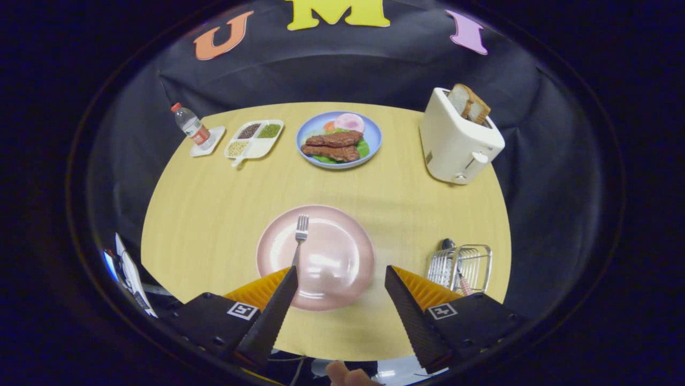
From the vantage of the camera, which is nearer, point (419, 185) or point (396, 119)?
point (419, 185)

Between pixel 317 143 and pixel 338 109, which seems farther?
pixel 338 109

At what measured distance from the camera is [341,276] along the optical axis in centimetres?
26.3

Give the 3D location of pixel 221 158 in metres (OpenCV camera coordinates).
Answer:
(-0.362, -0.127, 0.387)

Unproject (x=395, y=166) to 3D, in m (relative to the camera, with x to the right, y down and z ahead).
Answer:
(0.110, -0.079, 0.381)

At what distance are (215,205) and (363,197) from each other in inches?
13.71

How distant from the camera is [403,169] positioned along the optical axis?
37.8 centimetres

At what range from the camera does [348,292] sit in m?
0.24

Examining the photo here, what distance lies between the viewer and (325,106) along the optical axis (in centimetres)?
48.3

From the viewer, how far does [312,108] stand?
1.577 feet

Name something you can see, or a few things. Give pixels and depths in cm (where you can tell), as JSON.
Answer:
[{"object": "toaster", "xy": [457, 142], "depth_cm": 24.3}, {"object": "wire holder", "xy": [471, 262]}, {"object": "fork", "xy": [299, 236], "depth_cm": 29.4}, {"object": "bottle", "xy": [190, 124]}]

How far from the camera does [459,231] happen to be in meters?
0.30

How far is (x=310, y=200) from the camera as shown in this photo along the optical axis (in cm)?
33.9

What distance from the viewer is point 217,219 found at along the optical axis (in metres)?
0.31

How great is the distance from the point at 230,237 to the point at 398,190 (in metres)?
0.37

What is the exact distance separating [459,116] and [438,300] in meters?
0.33

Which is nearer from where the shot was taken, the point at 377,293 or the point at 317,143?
the point at 377,293

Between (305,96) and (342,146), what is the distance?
0.39m
